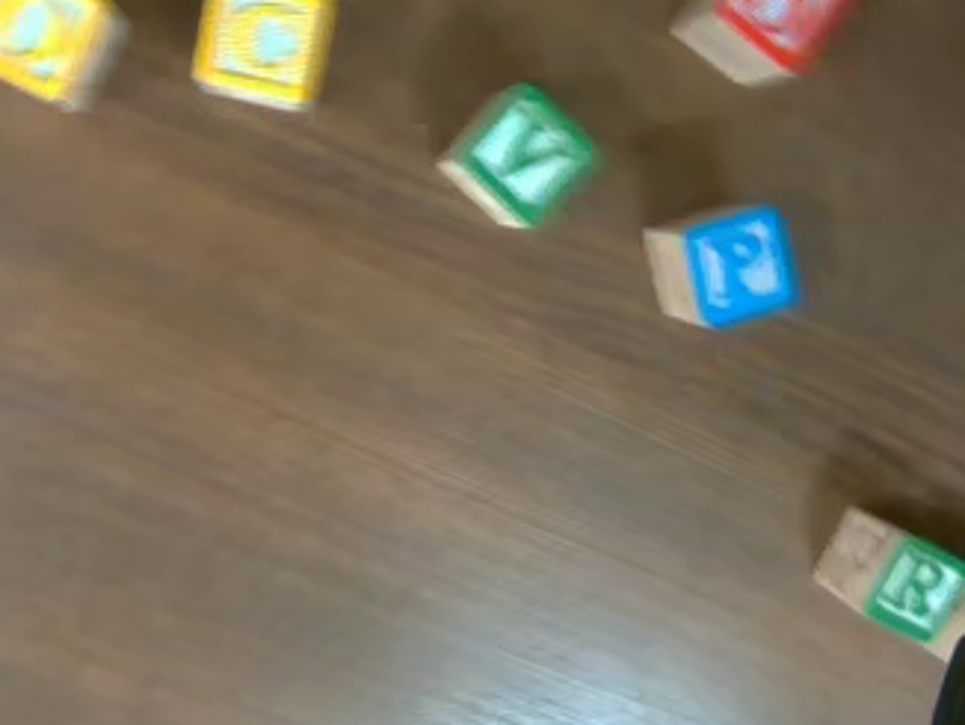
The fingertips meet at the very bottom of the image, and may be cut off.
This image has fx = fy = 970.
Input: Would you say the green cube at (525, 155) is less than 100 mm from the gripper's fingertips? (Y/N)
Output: N
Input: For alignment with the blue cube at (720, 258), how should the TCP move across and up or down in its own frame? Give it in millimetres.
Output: 95 mm to the right / 23 mm down
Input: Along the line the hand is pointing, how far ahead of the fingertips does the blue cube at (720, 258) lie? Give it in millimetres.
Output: 204 mm
